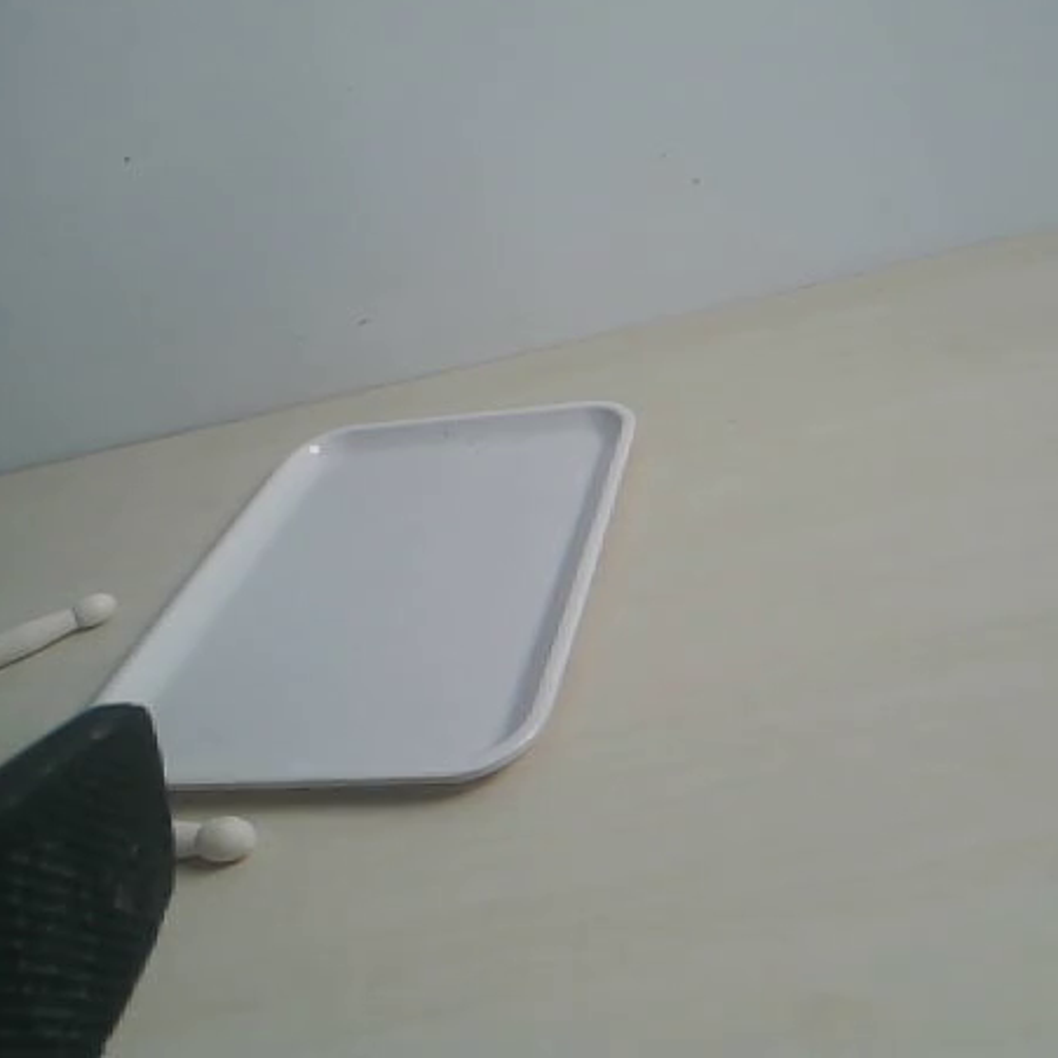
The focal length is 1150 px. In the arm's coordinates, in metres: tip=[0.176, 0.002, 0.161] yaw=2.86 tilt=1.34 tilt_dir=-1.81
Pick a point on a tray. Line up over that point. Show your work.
Tray: pixel (371, 634)
Where the gripper would land: below the image
Error right in the image ~ -0.136 m
Error up in the image ~ 0.282 m
Image right, in the arm's axes = (cos(yaw), sin(yaw)) = (cos(2.86), sin(2.86)) = (-0.961, 0.278)
Image up, in the arm's axes = (-sin(yaw), cos(yaw)) = (-0.278, -0.961)
Move = error right * image right + error up * image up = -0.136 * (-0.961, 0.278) + 0.282 * (-0.278, -0.961) = (0.052, -0.309) m
New position = tip + move = (0.176, 0.002) + (0.052, -0.309) = (0.228, -0.307) m
Length of the move = sqrt(0.052**2 + (-0.309)**2) = 0.313 m
Lined up already (within 0.02 m)? 0.313 >= 0.02, so no
